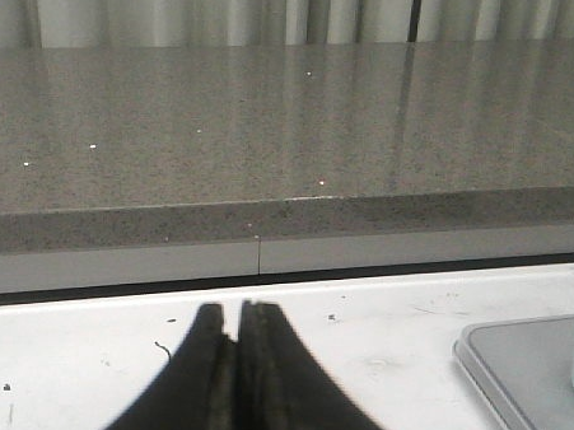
[request] how far behind point (553, 414), depth-wise, is point (455, 224)?
[reply] approx. 19.3 centimetres
[request] Is point (214, 191) less than 40 centimetres away from where the picture was taken?
[reply] no
[request] Give me the depth of point (14, 51).
[reply] approx. 105.0 centimetres
